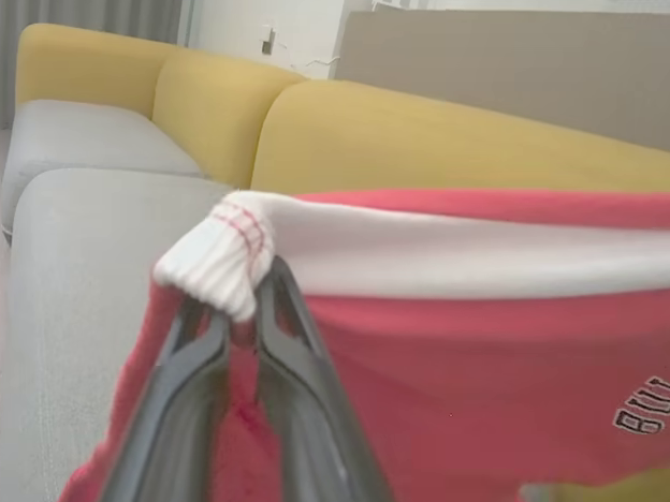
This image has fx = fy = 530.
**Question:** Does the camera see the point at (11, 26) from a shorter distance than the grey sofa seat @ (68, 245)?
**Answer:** no

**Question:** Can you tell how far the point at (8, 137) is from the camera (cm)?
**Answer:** roughly 273.0 centimeters

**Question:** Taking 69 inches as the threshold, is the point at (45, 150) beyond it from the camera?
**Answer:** no

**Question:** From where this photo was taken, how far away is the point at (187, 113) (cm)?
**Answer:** roughly 193.3 centimeters

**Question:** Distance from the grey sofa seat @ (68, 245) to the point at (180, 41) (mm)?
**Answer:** roughly 2753 millimeters

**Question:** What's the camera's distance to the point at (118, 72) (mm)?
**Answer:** roughly 2316 millimeters

